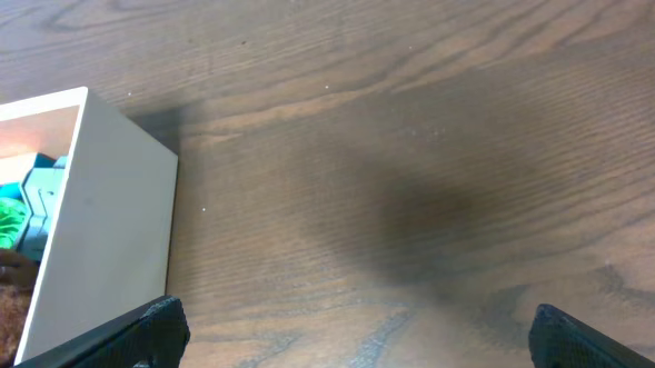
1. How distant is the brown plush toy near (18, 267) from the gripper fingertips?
243 mm away.
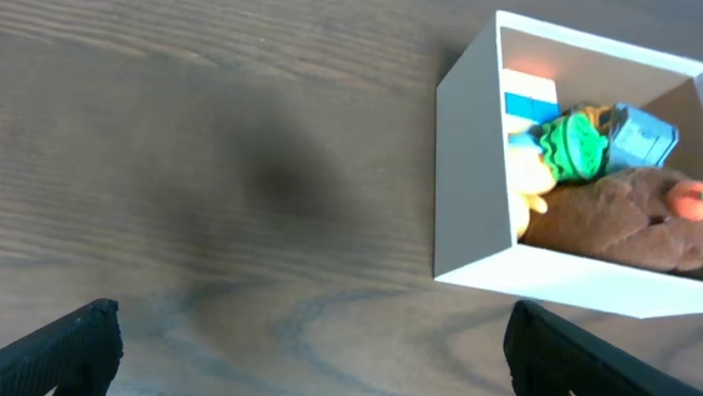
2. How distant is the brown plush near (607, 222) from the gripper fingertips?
254 mm away.
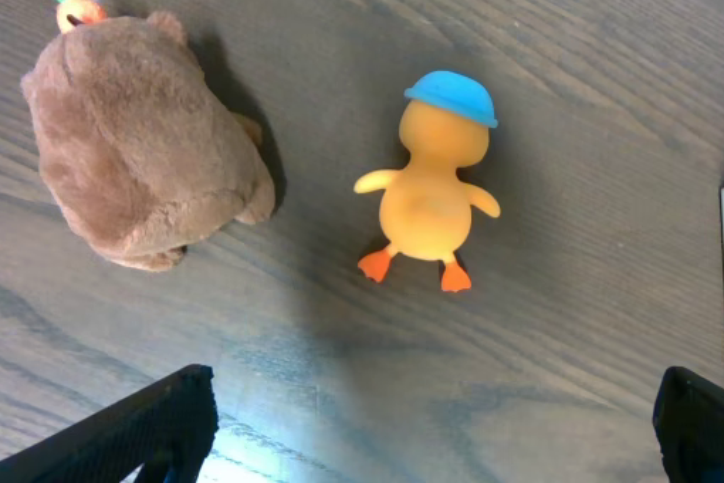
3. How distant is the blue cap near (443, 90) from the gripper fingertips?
180 mm away.
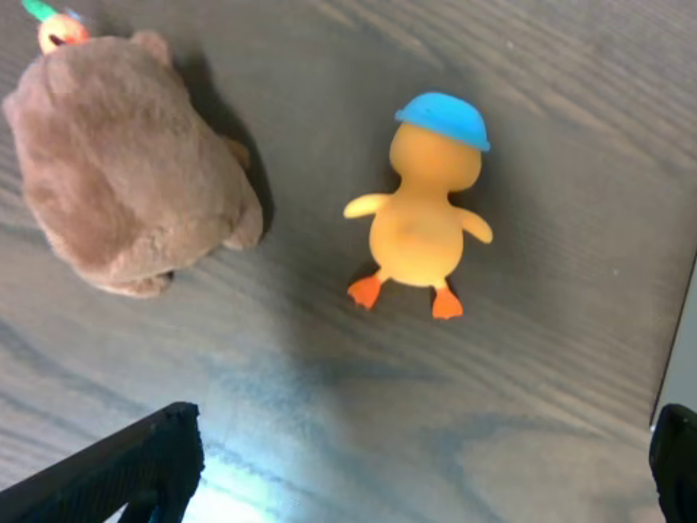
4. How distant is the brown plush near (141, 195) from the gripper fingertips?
149 mm away.
